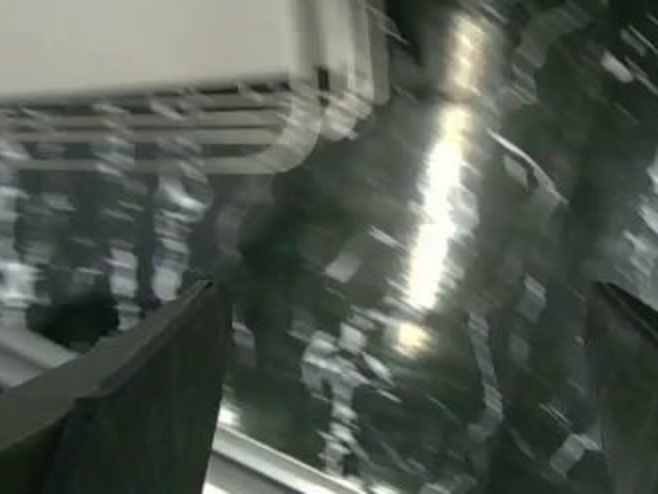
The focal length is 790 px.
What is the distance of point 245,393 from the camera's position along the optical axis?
46.7 cm

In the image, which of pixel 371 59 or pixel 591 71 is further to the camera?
pixel 371 59

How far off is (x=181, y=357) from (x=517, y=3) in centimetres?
26.4

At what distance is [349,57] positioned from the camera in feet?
1.238

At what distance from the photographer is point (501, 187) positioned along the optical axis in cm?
35.7

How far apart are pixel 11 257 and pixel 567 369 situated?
1.203ft

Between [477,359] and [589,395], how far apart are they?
56 mm

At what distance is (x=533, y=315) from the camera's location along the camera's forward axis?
14.39 inches

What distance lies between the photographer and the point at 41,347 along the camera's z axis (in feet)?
1.788

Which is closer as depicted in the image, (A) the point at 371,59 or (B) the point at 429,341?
(A) the point at 371,59

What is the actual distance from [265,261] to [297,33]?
0.126m

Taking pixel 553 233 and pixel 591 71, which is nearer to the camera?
pixel 591 71

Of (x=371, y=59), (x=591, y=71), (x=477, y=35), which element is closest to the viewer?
(x=591, y=71)

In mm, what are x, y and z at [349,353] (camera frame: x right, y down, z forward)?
(12, 56, 423)

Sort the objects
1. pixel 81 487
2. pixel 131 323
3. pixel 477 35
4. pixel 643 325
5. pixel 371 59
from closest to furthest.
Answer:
pixel 81 487 < pixel 643 325 < pixel 477 35 < pixel 371 59 < pixel 131 323

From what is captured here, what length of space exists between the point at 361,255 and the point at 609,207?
5.08 inches

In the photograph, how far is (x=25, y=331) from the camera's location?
549 mm

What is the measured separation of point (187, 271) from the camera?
0.465 meters

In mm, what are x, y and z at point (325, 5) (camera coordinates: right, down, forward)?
(-2, -117, 376)

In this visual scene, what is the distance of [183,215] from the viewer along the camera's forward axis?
1.494 ft

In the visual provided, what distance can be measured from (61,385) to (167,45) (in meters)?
0.322

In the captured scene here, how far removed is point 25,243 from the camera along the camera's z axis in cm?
52.7

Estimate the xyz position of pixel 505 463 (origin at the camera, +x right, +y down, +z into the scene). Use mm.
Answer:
(89, 109, 394)
